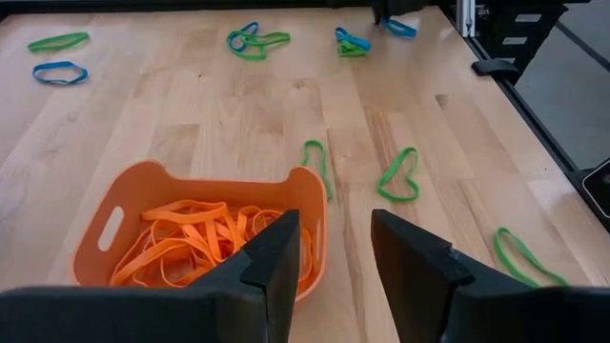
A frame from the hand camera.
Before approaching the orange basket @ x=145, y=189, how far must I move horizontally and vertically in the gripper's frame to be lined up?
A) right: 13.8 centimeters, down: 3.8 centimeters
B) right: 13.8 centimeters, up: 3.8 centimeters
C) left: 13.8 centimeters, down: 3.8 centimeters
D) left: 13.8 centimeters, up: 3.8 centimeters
C

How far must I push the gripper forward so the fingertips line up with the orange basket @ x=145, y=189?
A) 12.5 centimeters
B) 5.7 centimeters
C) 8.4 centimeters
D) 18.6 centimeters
A

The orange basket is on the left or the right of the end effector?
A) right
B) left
B

